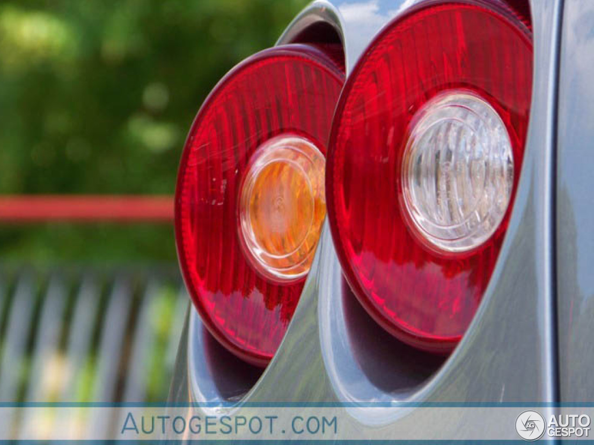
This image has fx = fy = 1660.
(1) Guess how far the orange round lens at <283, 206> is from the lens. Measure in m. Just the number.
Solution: 0.838
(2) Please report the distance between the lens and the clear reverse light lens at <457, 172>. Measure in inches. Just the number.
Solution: 28.6
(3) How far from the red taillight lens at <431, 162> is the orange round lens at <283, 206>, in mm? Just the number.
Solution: 122
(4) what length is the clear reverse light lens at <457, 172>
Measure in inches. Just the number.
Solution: 2.8
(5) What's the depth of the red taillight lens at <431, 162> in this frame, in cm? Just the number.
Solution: 73.6
